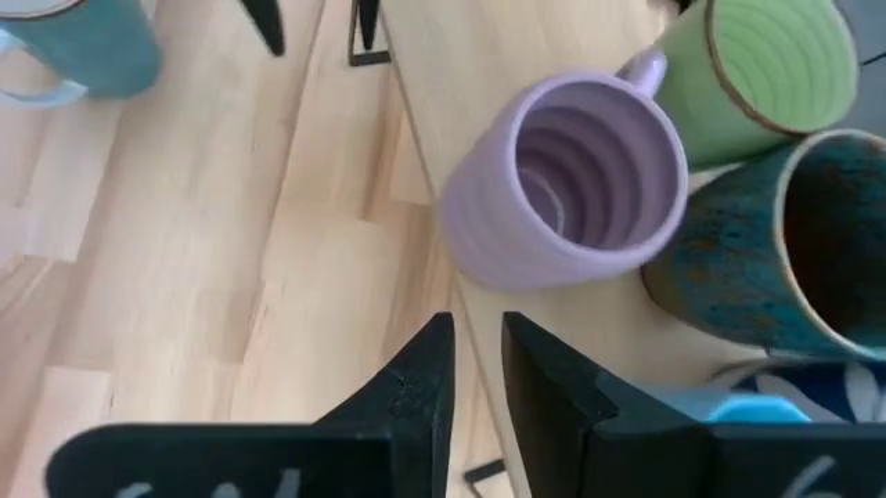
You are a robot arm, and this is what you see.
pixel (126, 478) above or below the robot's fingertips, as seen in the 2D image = Below.
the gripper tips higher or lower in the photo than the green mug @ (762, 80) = Lower.
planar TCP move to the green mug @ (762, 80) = Right 14.3 cm, up 5.7 cm.
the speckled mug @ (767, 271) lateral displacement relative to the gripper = Right 12.3 cm.
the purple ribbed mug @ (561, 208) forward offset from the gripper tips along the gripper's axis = 14.9 cm.
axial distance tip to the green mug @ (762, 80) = 13.1 cm.
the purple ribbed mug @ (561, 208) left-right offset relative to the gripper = Right 5.8 cm.
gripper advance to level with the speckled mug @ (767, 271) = 7.1 cm.
